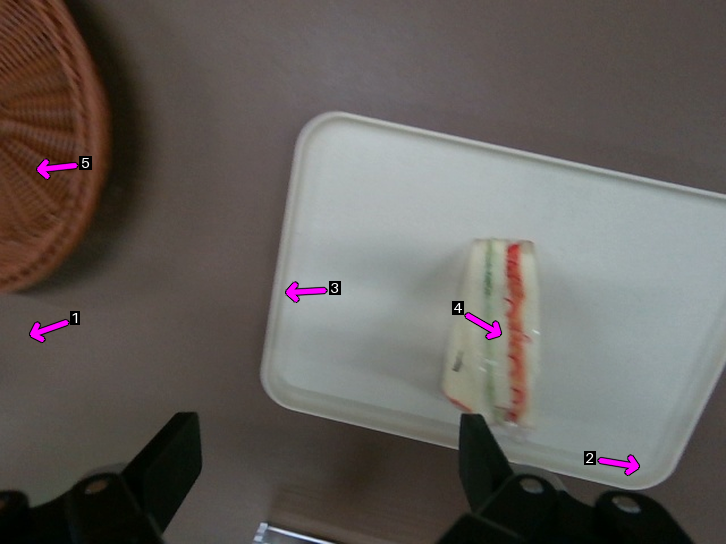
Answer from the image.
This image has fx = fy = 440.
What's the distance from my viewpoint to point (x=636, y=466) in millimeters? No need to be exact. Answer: 398
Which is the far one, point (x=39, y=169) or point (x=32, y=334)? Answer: point (x=32, y=334)
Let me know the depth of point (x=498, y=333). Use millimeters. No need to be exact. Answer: 361
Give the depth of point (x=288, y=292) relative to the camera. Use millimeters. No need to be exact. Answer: 389
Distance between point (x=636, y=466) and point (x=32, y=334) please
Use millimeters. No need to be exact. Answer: 588
